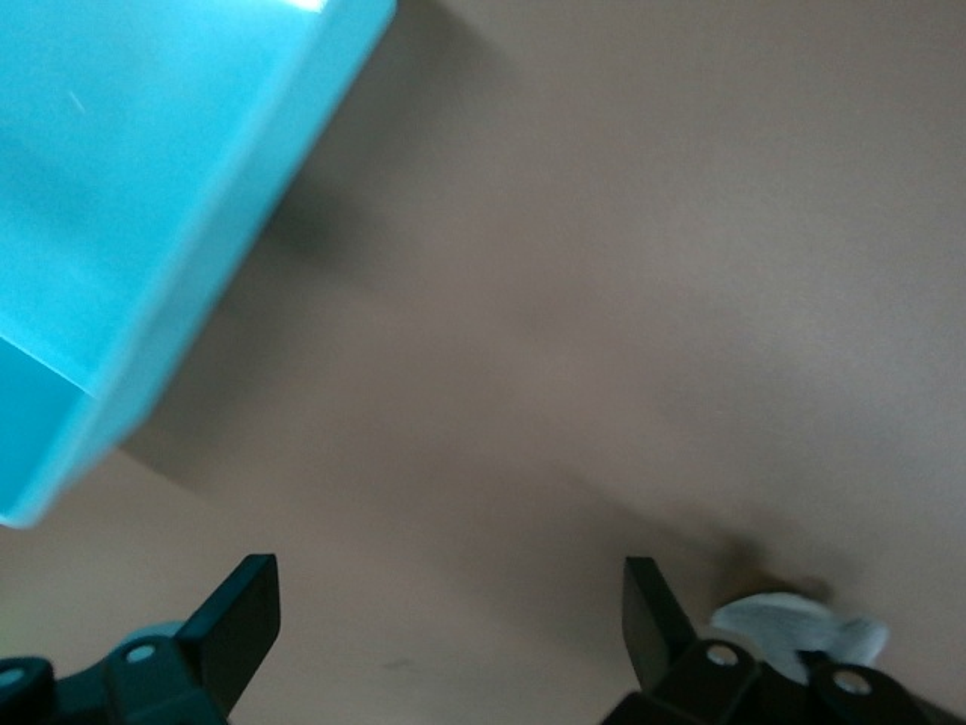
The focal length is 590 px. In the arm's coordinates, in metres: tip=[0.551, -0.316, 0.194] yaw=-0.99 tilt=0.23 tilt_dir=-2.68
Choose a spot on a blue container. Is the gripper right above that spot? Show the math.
Blue container: at (159, 121)
Going straight down, the gripper lands at: (478, 372)
Gap right in the image ~ -0.166 m
Gap up in the image ~ 0.143 m
Image right, in the arm's axes = (cos(yaw), sin(yaw)) = (cos(-0.99), sin(-0.99)) = (0.549, -0.836)
Image up, in the arm's axes = (-sin(yaw), cos(yaw)) = (0.836, 0.549)
Move = gap right * image right + gap up * image up = -0.166 * (0.549, -0.836) + 0.143 * (0.836, 0.549) = (0.028, 0.217) m
Goal = tip + move = (0.551, -0.316) + (0.028, 0.217) = (0.579, -0.099) m
Length of the move = sqrt(0.028**2 + 0.217**2) = 0.219 m
Lined up (within 0.02 m)? 0.219 >= 0.02, so no
